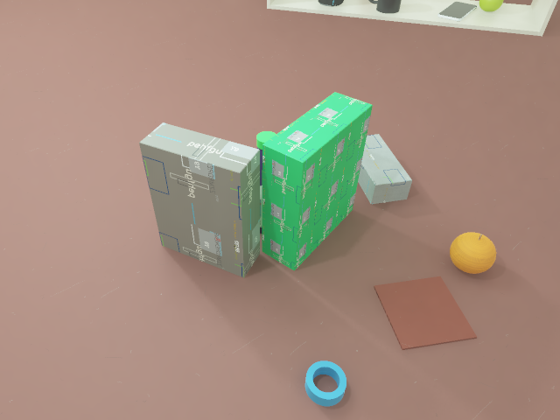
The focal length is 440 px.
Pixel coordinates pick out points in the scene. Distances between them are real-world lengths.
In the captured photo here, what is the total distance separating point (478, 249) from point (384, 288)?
0.463 feet

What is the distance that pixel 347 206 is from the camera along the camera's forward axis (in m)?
0.75

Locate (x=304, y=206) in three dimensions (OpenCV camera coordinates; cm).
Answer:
(3.3, -0.5, 60.2)

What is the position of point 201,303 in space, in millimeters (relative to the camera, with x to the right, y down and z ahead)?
(-112, 133, 629)

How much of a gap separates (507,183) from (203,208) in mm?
581

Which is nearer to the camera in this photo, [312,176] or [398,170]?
[312,176]

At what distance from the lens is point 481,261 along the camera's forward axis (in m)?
0.65

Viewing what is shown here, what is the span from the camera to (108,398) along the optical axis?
52.3 centimetres

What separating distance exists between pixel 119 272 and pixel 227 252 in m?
0.17

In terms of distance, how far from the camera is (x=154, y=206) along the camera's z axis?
64.8 centimetres

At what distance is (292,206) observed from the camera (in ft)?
1.96

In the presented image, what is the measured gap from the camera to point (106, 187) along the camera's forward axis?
80.8 centimetres

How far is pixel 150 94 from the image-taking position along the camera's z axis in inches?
42.03

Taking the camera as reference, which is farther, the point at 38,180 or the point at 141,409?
the point at 38,180

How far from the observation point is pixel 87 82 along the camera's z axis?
1.11 metres

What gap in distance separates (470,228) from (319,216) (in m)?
0.27

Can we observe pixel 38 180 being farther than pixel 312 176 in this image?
Yes

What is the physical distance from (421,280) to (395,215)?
0.14 metres

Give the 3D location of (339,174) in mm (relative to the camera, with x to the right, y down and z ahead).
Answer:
(85, -52, 655)

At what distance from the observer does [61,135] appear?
932mm

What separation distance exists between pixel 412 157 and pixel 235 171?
1.611ft
